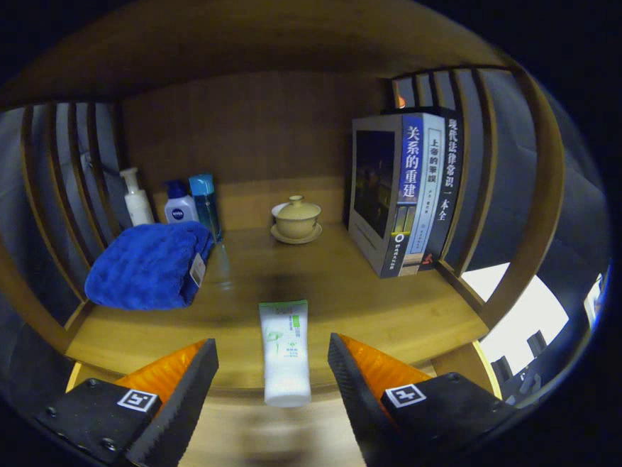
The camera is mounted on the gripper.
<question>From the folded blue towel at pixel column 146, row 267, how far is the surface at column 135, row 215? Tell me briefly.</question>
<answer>That's roughly 19.3 cm.</answer>
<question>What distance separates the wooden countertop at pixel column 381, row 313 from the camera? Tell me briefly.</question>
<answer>Roughly 28.5 cm.</answer>
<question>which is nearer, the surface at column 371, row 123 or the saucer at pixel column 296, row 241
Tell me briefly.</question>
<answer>The surface at column 371, row 123.</answer>
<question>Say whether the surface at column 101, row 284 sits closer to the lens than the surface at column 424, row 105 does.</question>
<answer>yes</answer>
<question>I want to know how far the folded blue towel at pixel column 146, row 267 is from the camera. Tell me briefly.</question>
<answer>I'd say 26.5 cm.</answer>
